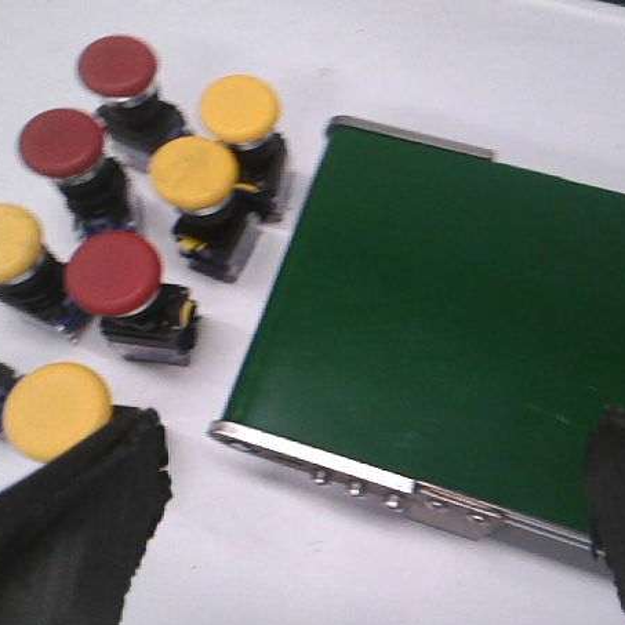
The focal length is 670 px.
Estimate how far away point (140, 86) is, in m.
0.320
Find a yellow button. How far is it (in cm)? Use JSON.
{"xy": [57, 406], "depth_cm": 24.8}
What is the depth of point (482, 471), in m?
0.248
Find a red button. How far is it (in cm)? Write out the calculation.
Location: (112, 275)
Edges: (65, 273), (160, 273)
Span in the image = 160 - 65 = 95 px
Actual span: about 3.7 cm
Depth = focal length * actual span / span in the image = 670 * 3.7 / 95 = 26.1 cm
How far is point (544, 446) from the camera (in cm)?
25.2
